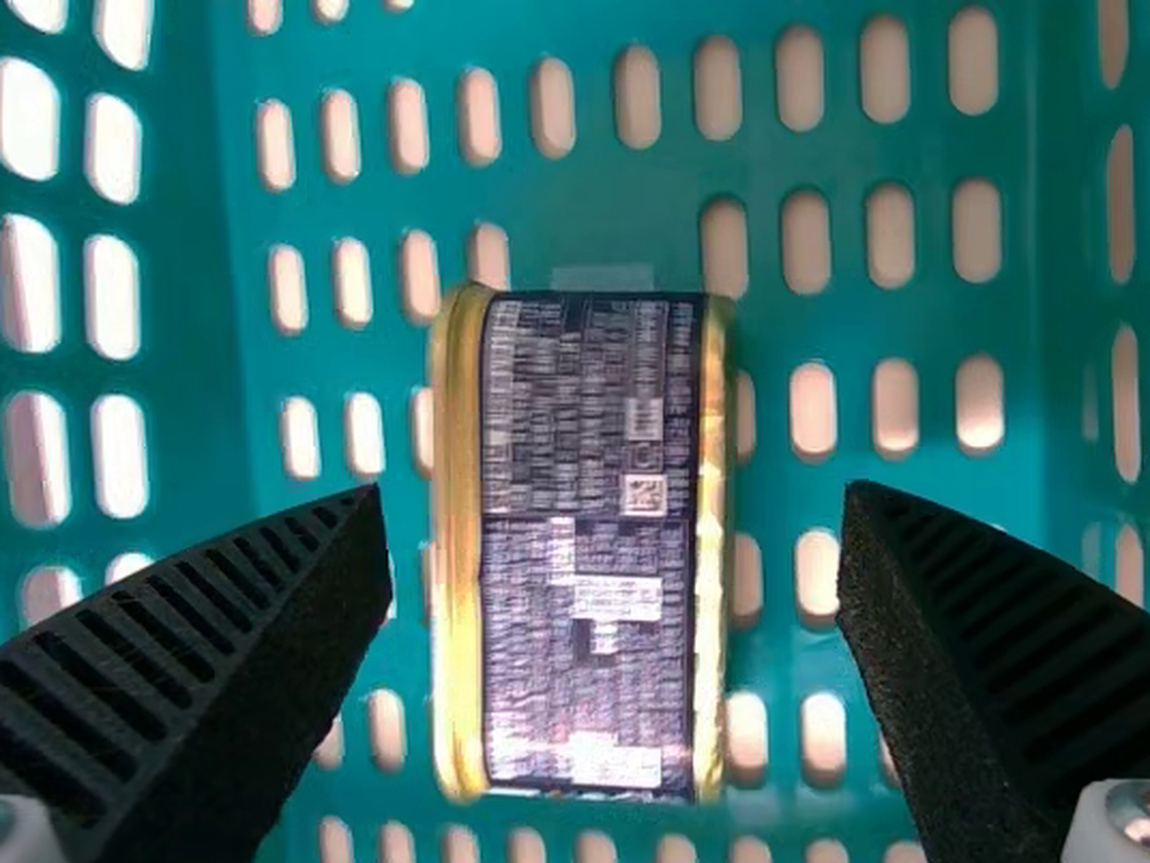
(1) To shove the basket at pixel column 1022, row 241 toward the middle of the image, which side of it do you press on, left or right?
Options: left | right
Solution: right
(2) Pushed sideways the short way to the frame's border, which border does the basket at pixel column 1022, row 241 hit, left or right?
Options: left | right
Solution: right
